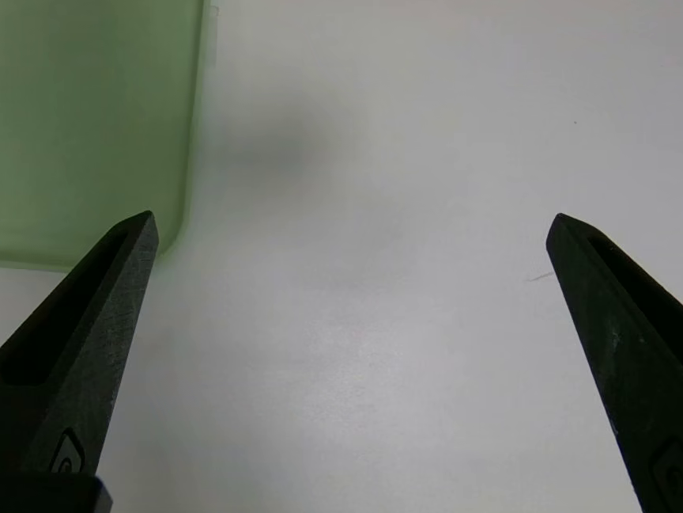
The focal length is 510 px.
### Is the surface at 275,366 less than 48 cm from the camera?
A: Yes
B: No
A

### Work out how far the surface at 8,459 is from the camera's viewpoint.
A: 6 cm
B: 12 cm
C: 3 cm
A

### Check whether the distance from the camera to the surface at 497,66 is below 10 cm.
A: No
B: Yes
A

